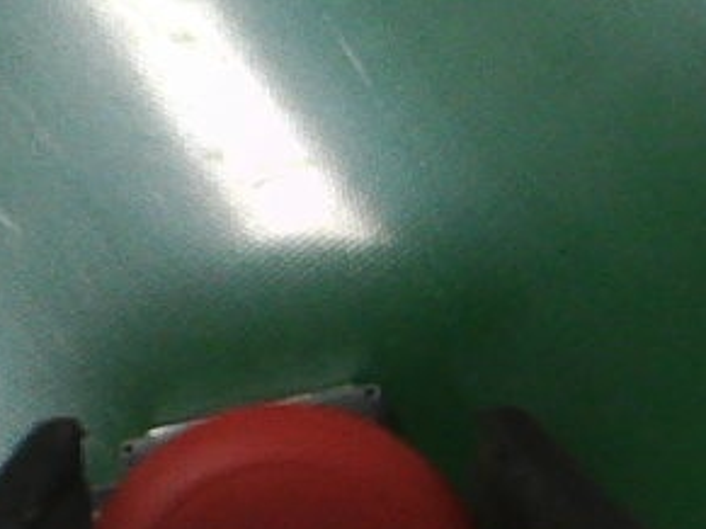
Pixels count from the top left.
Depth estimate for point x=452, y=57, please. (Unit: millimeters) ~185 mm
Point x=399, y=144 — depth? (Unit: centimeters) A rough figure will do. ~18 cm
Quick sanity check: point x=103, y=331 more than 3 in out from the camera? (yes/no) yes
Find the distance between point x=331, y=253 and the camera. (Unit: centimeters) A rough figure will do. ~18 cm
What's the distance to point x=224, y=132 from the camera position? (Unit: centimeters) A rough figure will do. ~18 cm
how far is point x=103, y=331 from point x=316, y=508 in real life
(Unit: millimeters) ~89 mm
